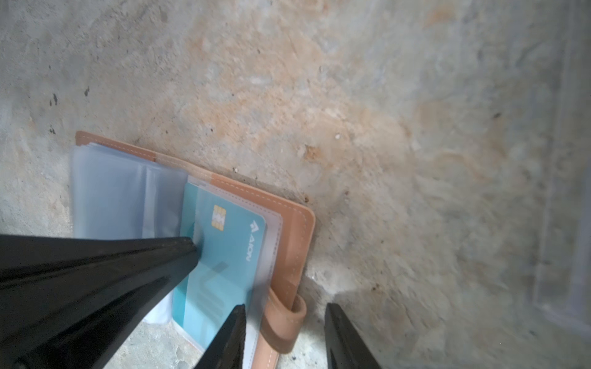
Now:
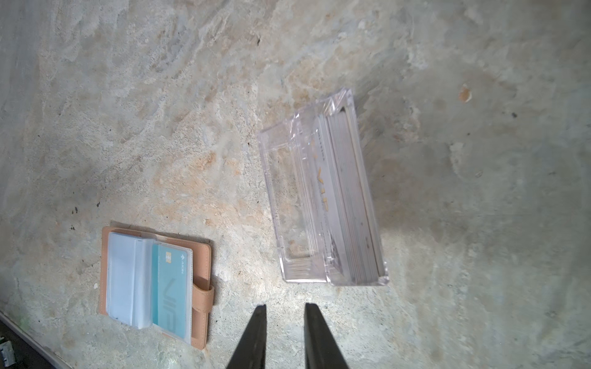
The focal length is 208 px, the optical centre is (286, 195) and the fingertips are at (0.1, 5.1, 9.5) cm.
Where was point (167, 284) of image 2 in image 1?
[210, 269]
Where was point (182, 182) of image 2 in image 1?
[253, 48]
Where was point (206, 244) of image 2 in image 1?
[303, 209]
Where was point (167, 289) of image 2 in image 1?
[208, 278]
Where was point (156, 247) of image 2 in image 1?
[193, 189]
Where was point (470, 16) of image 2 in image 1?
out of view
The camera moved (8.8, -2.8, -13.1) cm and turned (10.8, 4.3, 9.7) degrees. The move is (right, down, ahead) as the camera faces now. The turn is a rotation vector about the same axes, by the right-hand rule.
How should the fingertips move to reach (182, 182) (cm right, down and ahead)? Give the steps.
Same point in image 1: (253, 48)
Lens distortion: small
With the camera's turn undone = (253, 48) rotated by (-10.8, -4.3, -9.7) degrees = (222, 106)
Shift in y = 106 - 182 = -76 px
Pixels from centre = 106 - 195 = -89 px
Depth = (focal length * move down - pixels from centre * move ahead) / shift = (208 * (-2.8) - (-89) * (-13.1)) / (-76) = (-582.4 - 1165.9) / (-76) = -1748.3 / (-76) = 23.0 cm
Right of the camera = (x - centre x) * depth / focal length = (182 - 286) * 23.0 / 208 = -11.5 cm
Down from the camera = (y - centre y) * depth / focal length = (182 - 195) * 23.0 / 208 = -1.4 cm
Offset = (right, down, depth) - fingertips = (-11.5, -1.4, 23.0) - (0.1, 5.1, 9.5) = (-11.6, -6.5, 13.5) cm
Between the fingers? no
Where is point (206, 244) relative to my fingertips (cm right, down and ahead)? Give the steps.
Same point in image 1: (303, 209)
Lens distortion: small
With the camera's turn undone = (303, 209) rotated by (-10.8, -4.3, -9.7) degrees = (293, 247)
Shift in x = 293 - 206 = 87 px
Pixels from centre = 293 - 286 = 7 px
Depth = (focal length * move right - pixels from centre * move ahead) / shift = (208 * 8.8 - 7 * (-13.1)) / 87 = (1830.4 - (-91.7)) / 87 = 1922.1 / 87 = 22.1 cm
Right of the camera ≈ -8.5 cm
Down from the camera ≈ 4.9 cm
Offset = (right, down, depth) - fingertips = (-8.5, 4.9, 22.1) - (0.1, 5.1, 9.5) = (-8.6, -0.2, 12.6) cm
Between the fingers? no
